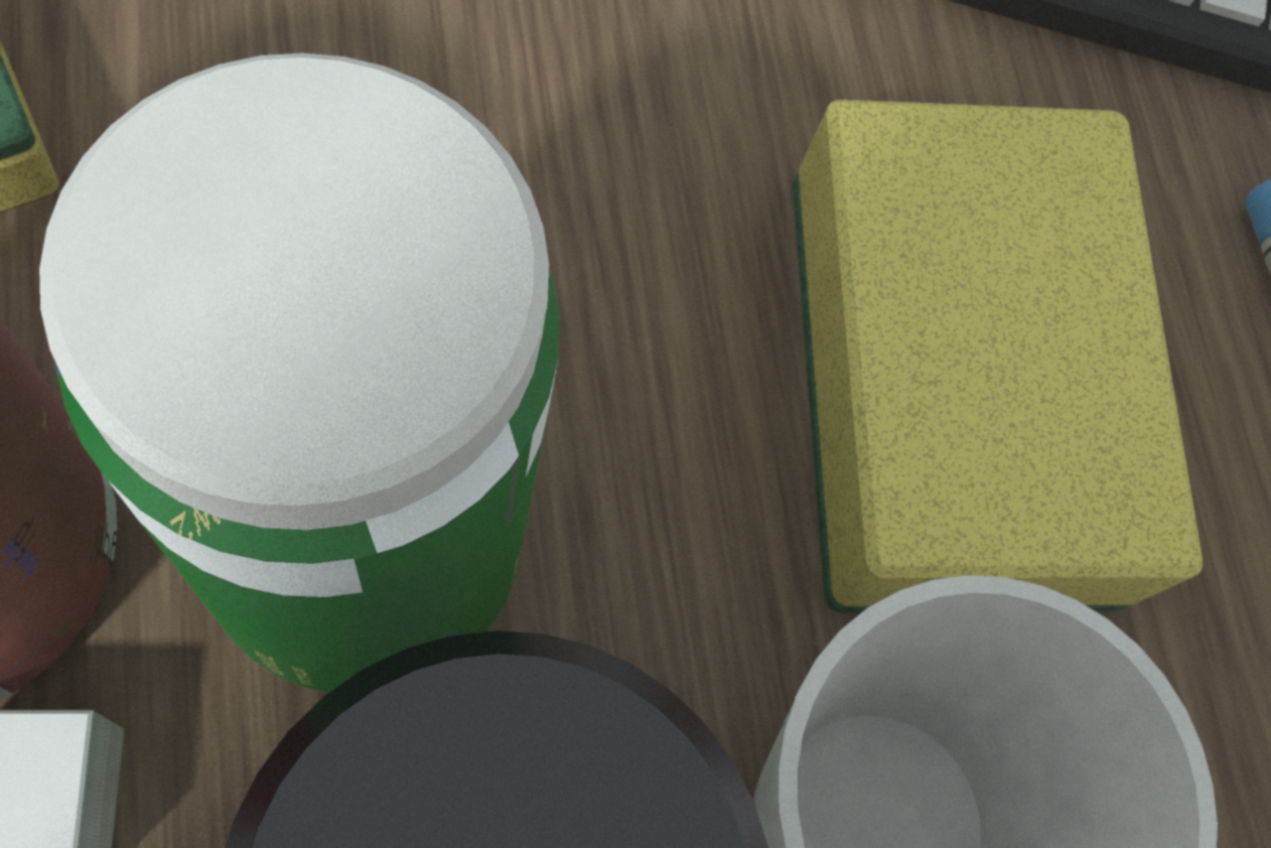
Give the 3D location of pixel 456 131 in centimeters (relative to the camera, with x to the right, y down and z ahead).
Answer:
(-2.4, -3.8, 18.5)

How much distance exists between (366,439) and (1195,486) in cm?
23.5

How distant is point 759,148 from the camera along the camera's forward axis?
35.1cm

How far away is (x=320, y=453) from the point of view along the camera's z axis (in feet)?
0.55

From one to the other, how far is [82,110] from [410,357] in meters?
0.20

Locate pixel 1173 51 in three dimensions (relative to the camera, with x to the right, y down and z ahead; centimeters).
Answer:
(14.1, -9.8, 36.8)

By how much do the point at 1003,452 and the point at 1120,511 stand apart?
0.088 feet

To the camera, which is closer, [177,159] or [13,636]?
[177,159]

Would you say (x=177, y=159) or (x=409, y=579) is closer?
(x=177, y=159)

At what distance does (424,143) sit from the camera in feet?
0.60

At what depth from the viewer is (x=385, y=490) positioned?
0.17 metres

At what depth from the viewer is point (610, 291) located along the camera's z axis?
1.093ft

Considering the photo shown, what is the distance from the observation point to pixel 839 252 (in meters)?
0.30

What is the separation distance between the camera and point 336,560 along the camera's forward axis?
7.24 inches

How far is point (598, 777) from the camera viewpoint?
0.616ft

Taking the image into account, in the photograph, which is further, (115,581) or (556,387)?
(556,387)

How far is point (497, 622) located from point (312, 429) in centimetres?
14.2
